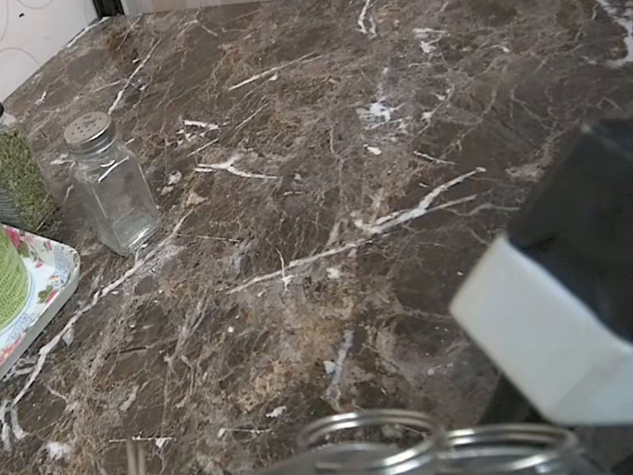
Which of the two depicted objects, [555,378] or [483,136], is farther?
[483,136]

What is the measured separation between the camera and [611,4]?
0.511 m

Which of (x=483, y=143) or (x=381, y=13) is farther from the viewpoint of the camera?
(x=381, y=13)

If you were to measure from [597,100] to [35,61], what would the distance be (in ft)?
2.012

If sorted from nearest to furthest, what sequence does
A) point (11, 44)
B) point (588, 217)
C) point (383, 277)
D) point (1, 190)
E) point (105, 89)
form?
point (588, 217) < point (383, 277) < point (1, 190) < point (105, 89) < point (11, 44)

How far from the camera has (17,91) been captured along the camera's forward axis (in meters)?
0.599

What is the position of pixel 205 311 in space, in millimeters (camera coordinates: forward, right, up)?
(331, -67, -42)

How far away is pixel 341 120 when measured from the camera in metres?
0.454

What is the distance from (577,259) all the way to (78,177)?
29.5cm

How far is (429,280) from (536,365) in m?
0.216

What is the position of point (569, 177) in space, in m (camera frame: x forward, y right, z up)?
(0.122, 0.043, 0.010)

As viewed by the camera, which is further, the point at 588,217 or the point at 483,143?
the point at 483,143

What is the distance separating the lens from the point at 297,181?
0.409 metres

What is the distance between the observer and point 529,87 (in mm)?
448

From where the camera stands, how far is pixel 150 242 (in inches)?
15.01

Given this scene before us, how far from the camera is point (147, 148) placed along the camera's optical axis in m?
0.469

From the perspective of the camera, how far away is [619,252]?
0.367ft

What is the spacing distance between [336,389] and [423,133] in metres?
0.205

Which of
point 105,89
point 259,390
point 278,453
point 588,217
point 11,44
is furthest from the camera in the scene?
point 11,44

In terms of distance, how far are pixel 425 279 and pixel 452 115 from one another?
0.147 m

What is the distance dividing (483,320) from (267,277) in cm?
23.0

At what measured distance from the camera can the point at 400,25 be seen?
546 mm

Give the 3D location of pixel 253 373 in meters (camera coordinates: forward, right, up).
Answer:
(0.299, -0.035, -0.067)
